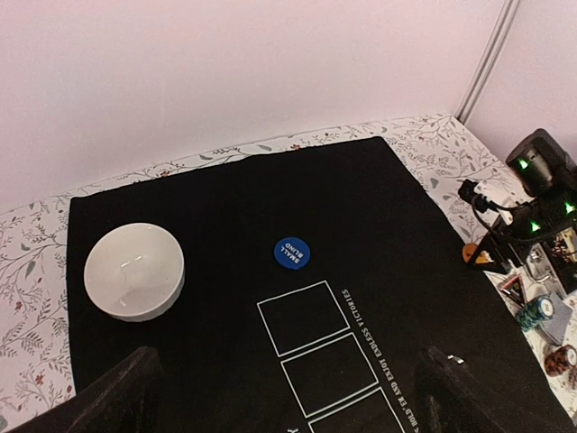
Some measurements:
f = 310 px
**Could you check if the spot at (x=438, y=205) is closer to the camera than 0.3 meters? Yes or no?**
no

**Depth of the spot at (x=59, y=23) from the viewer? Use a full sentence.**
The distance from the camera to the spot at (x=59, y=23) is 0.255 meters.

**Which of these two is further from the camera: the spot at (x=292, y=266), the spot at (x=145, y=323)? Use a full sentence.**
Between the spot at (x=292, y=266) and the spot at (x=145, y=323), the more distant from the lens is the spot at (x=292, y=266).

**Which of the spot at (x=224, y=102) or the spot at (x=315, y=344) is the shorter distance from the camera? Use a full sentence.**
Measured from the camera, the closer of the spot at (x=224, y=102) and the spot at (x=315, y=344) is the spot at (x=315, y=344).

